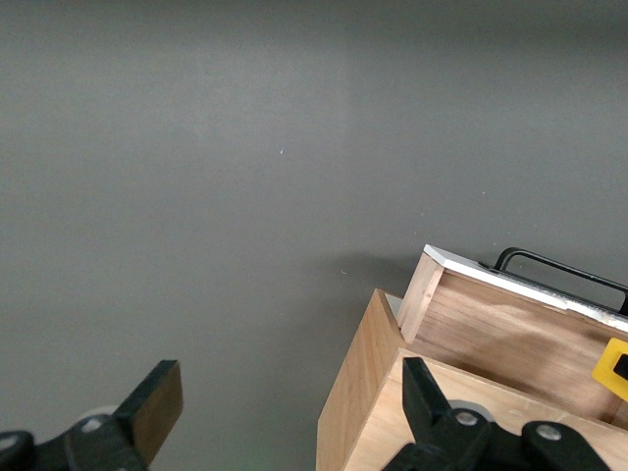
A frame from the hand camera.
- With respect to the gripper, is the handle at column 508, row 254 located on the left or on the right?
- Right.
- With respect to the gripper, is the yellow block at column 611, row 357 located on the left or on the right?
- Right.
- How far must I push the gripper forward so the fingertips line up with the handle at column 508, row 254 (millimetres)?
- 277 mm.
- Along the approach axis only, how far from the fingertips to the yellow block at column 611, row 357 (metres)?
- 0.204 m.
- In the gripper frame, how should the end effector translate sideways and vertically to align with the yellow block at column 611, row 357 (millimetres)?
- 302 mm right, then 73 mm down.
